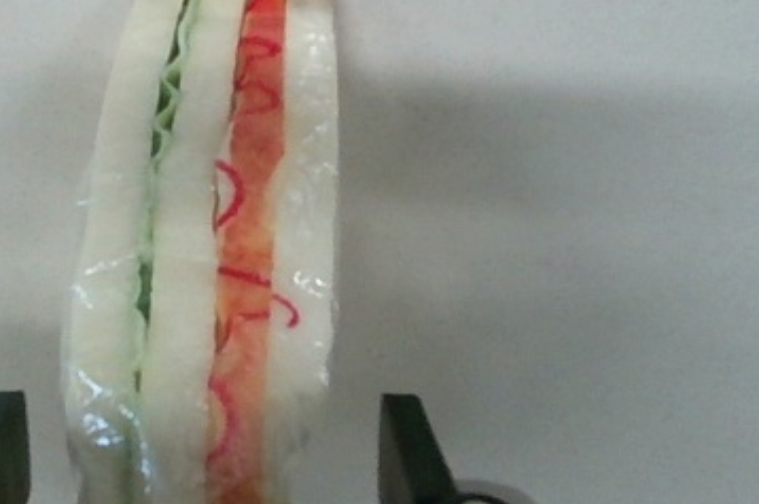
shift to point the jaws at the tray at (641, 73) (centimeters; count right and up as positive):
[10.6, 6.6]
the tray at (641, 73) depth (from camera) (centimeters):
20.7
